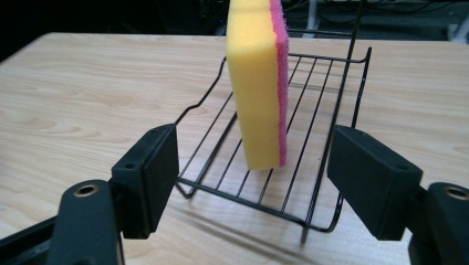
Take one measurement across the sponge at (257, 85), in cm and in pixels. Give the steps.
Physical size ≈ 2.9 cm
Endpoints: (232, 85), (287, 85)
Apparent size = 287 - 232 = 55 px
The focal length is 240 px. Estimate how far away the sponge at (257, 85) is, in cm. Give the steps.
Depth = focal length * physical size / apparent size = 240 * 2.9 / 55 = 12.7 cm
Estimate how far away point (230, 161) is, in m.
0.243
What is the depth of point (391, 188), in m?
0.070
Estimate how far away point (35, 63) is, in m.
0.474
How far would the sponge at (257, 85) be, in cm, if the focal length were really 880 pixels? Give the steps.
Depth = focal length * physical size / apparent size = 880 * 2.9 / 55 = 46.4 cm
